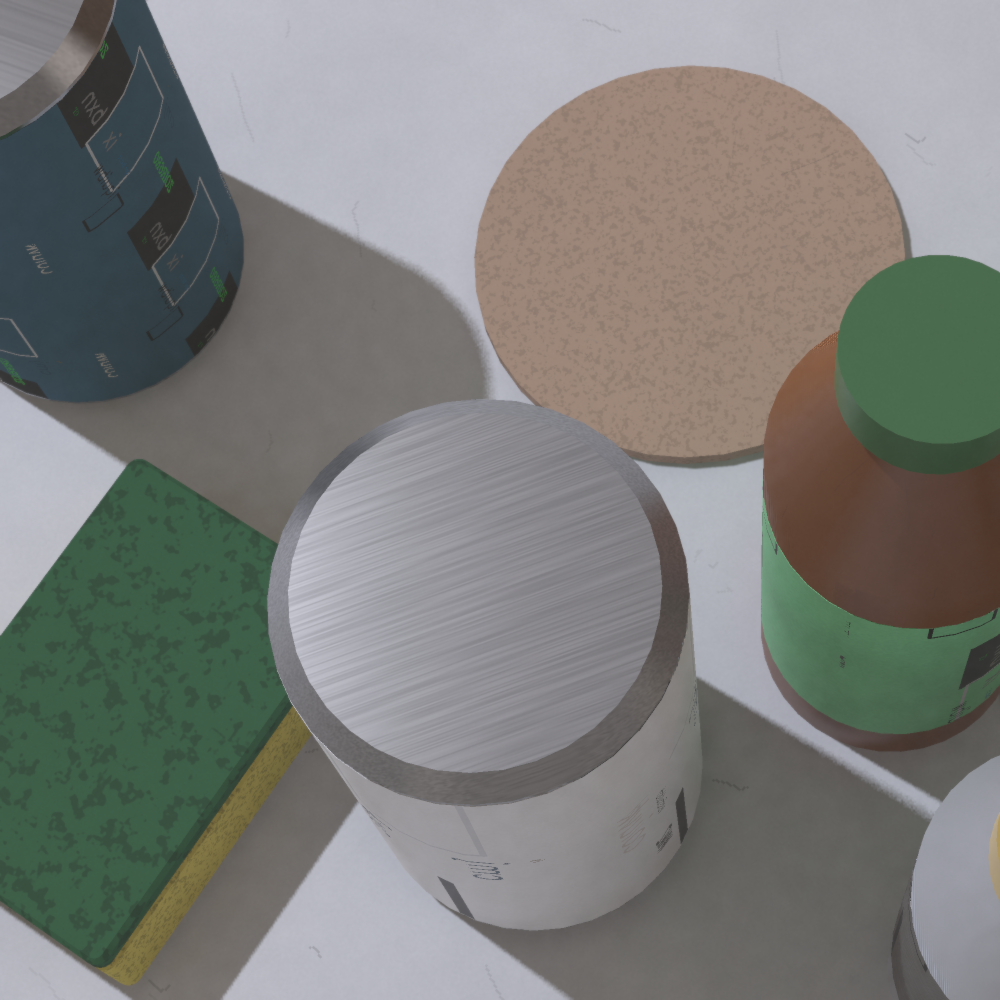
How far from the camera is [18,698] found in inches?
18.92

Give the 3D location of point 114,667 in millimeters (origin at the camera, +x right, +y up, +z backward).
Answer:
(-75, -32, -481)

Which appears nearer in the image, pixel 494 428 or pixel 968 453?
pixel 968 453

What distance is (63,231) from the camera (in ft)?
1.497

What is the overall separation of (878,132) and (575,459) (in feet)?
0.590

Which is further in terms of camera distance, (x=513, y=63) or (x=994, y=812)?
(x=513, y=63)

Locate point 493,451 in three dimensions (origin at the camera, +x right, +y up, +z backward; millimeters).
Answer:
(-1, 8, -389)

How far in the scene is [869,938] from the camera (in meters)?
0.479

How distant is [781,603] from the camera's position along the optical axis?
0.442 m

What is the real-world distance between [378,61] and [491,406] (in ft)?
0.596

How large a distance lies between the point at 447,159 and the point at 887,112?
0.096m

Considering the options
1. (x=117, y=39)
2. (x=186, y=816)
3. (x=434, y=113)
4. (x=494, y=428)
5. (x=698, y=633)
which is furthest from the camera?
(x=434, y=113)

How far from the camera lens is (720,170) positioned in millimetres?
532

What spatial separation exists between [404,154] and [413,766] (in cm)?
20.7

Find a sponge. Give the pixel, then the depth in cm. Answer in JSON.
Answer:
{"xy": [138, 720], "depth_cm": 47.7}

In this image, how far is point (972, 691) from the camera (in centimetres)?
46.0

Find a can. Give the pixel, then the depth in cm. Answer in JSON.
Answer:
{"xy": [497, 657], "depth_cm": 37.8}

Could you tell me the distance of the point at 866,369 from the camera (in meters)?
0.363

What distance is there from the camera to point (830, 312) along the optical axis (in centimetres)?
51.9
